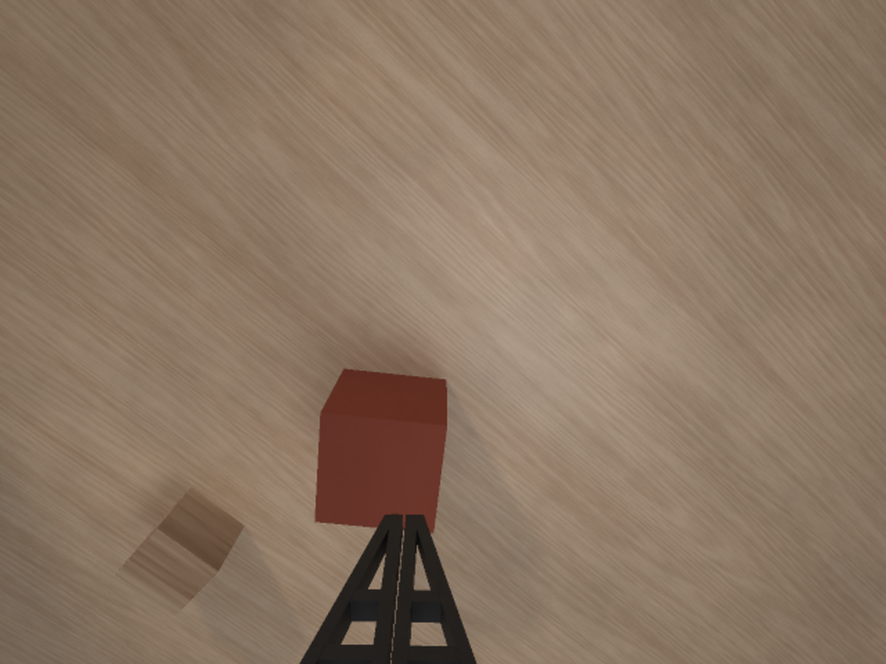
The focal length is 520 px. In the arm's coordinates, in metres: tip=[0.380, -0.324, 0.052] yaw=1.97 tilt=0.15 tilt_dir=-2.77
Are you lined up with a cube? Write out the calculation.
Cube: pixel (182, 552)
Going straight down, the gripper lands at: (414, 433)
Offset right in the image ~ -0.100 m
Offset up in the image ~ -0.064 m
Image right, in the arm's axes = (cos(yaw), sin(yaw)) = (cos(1.97), sin(1.97)) = (-0.389, 0.921)
Image up, in the arm's axes = (-sin(yaw), cos(yaw)) = (-0.921, -0.389)
Move = offset right * image right + offset up * image up = -0.100 * (-0.389, 0.921) + (-0.064) * (-0.921, -0.389) = (0.098, -0.067) m
New position = tip + move = (0.380, -0.324) + (0.098, -0.067) = (0.478, -0.391) m
Length of the move = sqrt(0.098**2 + (-0.067)**2) = 0.119 m
Lined up (within 0.02 m)? 0.119 >= 0.02, so no
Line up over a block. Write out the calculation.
Block: pixel (381, 448)
Going straight down, the gripper lands at: (414, 433)
Offset right in the image ~ -0.013 m
Offset up in the image ~ -0.007 m
Image right, in the arm's axes = (cos(yaw), sin(yaw)) = (cos(1.97), sin(1.97)) = (-0.389, 0.921)
Image up, in the arm's axes = (-sin(yaw), cos(yaw)) = (-0.921, -0.389)
Move = offset right * image right + offset up * image up = -0.013 * (-0.389, 0.921) + (-0.007) * (-0.921, -0.389) = (0.012, -0.009) m
New position = tip + move = (0.380, -0.324) + (0.012, -0.009) = (0.392, -0.333) m
Length of the move = sqrt(0.012**2 + (-0.009)**2) = 0.015 m
Lined up before the move (within 0.02 m)? 0.015 < 0.02, so yes
